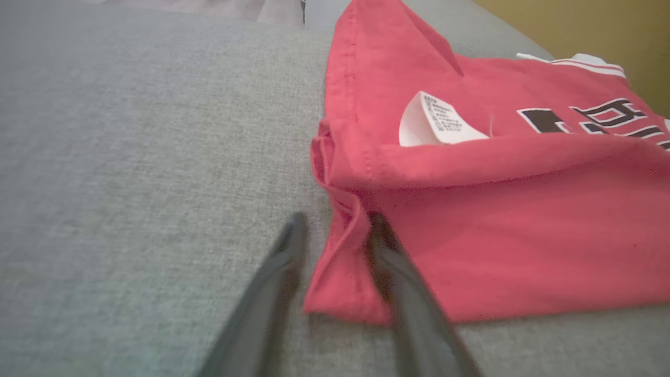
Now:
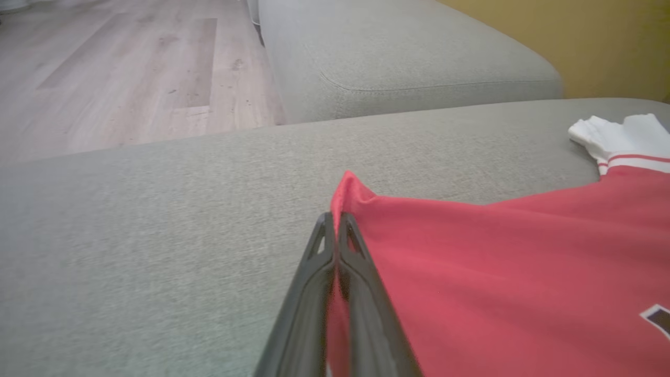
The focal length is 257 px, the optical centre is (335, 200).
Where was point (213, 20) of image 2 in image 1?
out of view
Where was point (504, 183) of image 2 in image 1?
hidden
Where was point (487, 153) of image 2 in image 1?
hidden
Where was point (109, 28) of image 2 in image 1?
out of view
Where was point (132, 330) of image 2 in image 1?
[78, 55]
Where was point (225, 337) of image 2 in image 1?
[155, 77]
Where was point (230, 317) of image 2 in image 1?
[166, 70]
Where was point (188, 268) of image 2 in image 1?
[145, 41]
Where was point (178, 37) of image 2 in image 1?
out of view
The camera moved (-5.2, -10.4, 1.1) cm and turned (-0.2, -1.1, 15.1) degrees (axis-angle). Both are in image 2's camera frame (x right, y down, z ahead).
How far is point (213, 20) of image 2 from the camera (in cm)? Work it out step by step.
In image 1: out of view, so can't triangulate
Depth by eye ~ 164.1 cm
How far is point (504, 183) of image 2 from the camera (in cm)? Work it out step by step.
In image 1: hidden, so can't triangulate
Depth by eye ~ 20.0 cm
